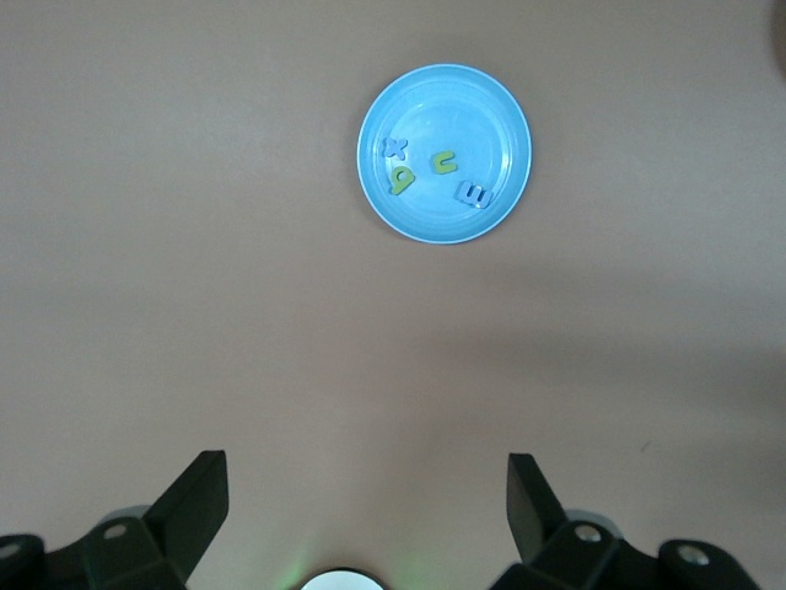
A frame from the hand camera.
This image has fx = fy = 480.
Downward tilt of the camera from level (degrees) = 79
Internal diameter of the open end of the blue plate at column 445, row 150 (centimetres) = 18.8
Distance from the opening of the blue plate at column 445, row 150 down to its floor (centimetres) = 2.0
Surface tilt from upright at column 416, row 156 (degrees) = 90
